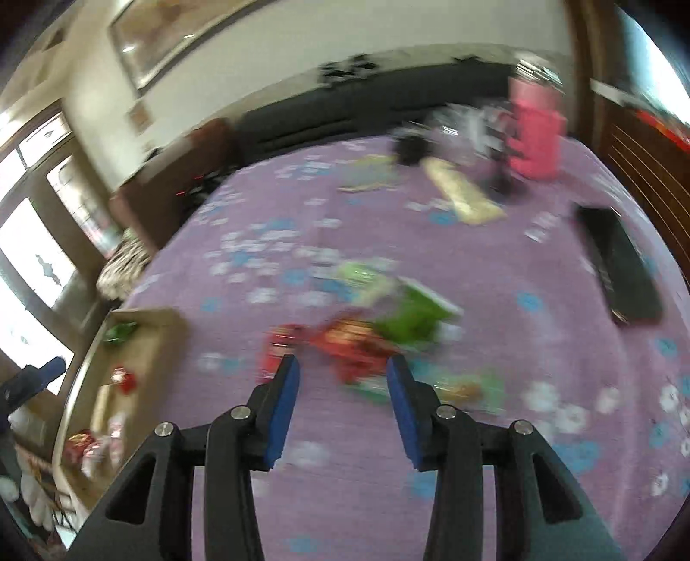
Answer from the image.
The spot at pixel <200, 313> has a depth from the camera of 30.7 centimeters.
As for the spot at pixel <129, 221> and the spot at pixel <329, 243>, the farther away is the spot at pixel <129, 221>.
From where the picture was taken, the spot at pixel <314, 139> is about 126.5 centimeters away.
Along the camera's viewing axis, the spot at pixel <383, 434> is 16.5 centimeters out.
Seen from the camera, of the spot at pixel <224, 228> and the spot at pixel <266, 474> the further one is the spot at pixel <224, 228>.
